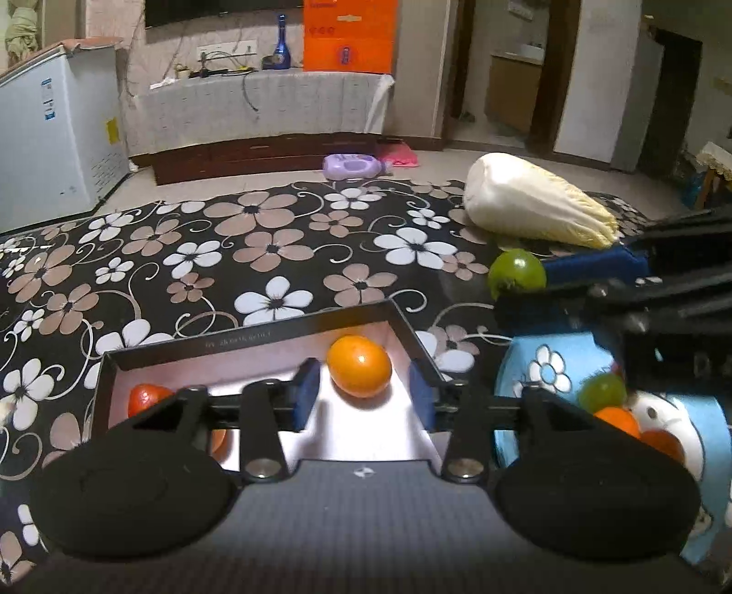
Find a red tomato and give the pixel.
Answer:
[145, 399]

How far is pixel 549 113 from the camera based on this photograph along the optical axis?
7.007 ft

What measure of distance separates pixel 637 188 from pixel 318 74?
9.428 ft

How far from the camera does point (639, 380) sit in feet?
0.216

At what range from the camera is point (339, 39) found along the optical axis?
124.3 cm

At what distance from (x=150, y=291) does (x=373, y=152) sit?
1565 mm

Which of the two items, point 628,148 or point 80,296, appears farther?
point 628,148

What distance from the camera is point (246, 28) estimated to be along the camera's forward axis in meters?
1.389

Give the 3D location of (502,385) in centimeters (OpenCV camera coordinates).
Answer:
(7.2, 5.2, 16.5)

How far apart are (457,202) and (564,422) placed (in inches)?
14.61

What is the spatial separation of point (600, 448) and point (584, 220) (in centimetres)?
34.6

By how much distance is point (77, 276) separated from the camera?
0.841ft

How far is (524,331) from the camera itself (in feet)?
0.402

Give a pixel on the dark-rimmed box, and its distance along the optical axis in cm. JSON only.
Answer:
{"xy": [256, 338], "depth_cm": 18.1}

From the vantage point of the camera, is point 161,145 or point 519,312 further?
point 161,145

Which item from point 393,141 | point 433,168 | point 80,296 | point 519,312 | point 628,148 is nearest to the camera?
point 519,312

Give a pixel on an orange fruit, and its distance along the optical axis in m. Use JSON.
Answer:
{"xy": [360, 373], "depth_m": 0.168}

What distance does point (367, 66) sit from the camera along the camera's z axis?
1.354m

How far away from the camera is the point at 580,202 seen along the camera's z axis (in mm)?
318

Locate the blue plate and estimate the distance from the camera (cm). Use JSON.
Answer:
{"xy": [545, 366], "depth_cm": 20.2}

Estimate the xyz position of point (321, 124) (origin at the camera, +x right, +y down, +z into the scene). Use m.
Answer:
(-0.208, -0.774, 1.495)
